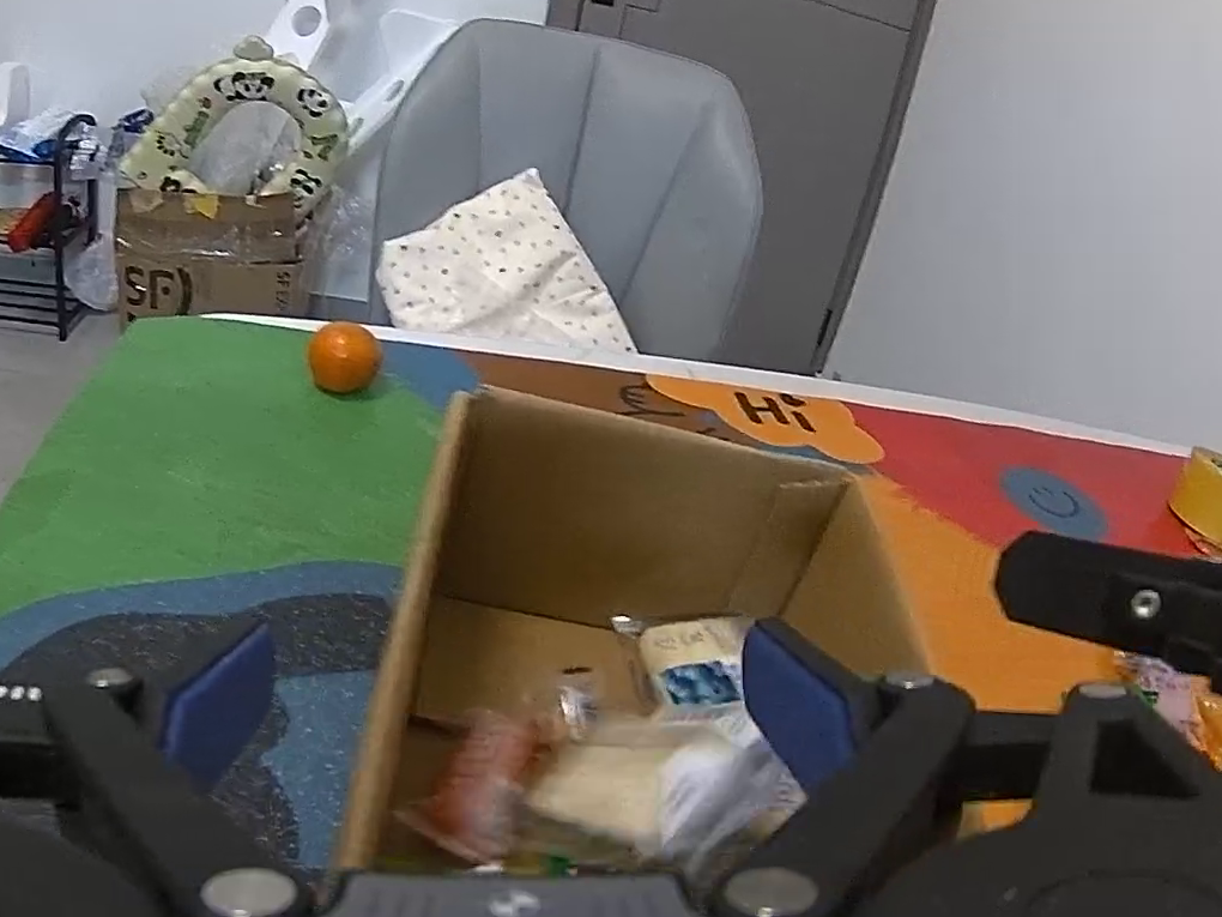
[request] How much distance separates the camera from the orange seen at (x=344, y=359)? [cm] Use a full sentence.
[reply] The orange seen at (x=344, y=359) lies at roughly 50.1 cm from the camera.
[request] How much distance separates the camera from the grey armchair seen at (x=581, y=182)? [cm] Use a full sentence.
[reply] The grey armchair seen at (x=581, y=182) lies at roughly 112.6 cm from the camera.
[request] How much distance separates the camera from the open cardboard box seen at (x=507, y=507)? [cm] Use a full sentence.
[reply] The open cardboard box seen at (x=507, y=507) lies at roughly 34.5 cm from the camera.
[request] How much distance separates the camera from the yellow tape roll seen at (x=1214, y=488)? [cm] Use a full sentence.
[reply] The yellow tape roll seen at (x=1214, y=488) lies at roughly 54.5 cm from the camera.
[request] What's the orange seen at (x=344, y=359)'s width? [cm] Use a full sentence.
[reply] The orange seen at (x=344, y=359) measures 4.4 cm across.
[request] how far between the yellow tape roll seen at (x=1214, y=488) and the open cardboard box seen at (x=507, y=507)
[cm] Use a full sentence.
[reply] The distance of the yellow tape roll seen at (x=1214, y=488) from the open cardboard box seen at (x=507, y=507) is about 59.3 cm.
